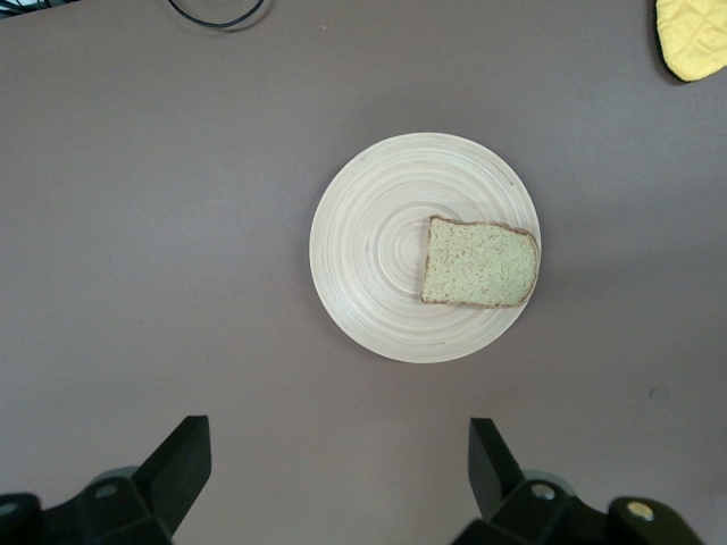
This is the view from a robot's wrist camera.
- depth to point (671, 199) (cm): 58.9
- depth to point (69, 312) (cm): 64.3
- depth to point (166, 308) (cm): 63.6
- depth to point (617, 320) (cm): 61.4
